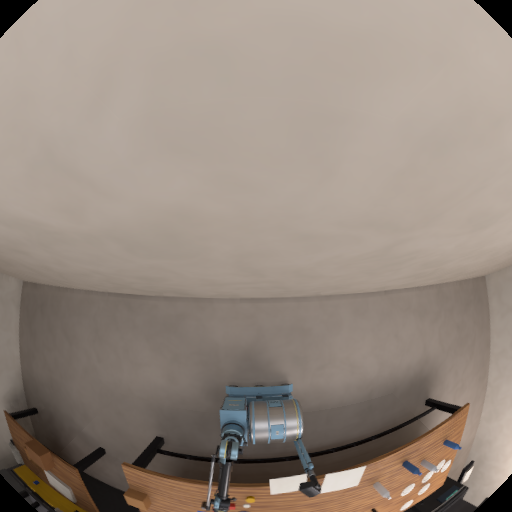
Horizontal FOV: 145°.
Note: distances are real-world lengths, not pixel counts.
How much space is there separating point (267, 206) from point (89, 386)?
3.283 meters

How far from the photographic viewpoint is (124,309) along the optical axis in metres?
2.111

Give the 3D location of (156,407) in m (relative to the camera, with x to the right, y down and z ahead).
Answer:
(-1.199, 1.826, 1.751)

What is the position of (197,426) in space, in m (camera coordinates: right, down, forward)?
(-0.687, 2.002, 1.714)

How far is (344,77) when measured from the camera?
15.8 cm

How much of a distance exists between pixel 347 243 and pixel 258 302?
5.497 ft

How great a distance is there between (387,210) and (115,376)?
3.037m

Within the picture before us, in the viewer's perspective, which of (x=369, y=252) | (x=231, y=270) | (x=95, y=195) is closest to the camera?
(x=95, y=195)

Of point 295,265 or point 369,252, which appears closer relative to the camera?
point 369,252

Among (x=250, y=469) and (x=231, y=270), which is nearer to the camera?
(x=231, y=270)

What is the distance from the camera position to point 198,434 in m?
1.676

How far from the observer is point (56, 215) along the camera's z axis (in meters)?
0.392

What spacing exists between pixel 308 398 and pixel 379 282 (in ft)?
4.999

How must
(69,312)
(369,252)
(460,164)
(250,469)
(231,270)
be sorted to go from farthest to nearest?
(69,312)
(250,469)
(231,270)
(369,252)
(460,164)

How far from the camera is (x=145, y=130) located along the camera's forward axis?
0.227 m

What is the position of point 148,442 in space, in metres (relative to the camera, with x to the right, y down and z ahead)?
(-1.391, 2.414, 1.551)

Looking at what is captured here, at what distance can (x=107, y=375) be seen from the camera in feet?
5.936

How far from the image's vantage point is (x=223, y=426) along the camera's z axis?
1.236 metres

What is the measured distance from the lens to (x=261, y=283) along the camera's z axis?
1.380 meters

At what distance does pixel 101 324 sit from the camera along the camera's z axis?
2020mm

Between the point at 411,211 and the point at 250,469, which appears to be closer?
the point at 411,211

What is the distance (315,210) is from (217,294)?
1625 mm

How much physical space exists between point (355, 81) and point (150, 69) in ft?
0.798
